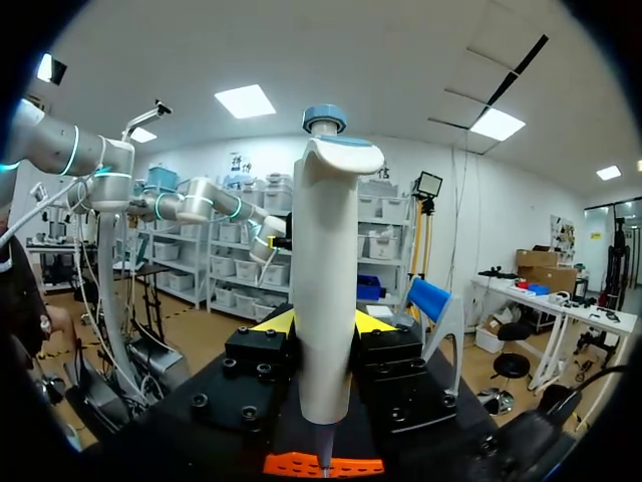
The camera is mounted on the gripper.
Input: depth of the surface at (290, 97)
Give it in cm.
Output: 200.0 cm
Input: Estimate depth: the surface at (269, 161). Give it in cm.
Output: 289.2 cm
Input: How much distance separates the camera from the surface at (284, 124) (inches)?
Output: 102.5 in
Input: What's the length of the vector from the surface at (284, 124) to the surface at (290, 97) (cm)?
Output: 62.9 cm
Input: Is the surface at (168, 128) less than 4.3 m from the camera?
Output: yes
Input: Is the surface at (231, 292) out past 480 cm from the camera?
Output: no
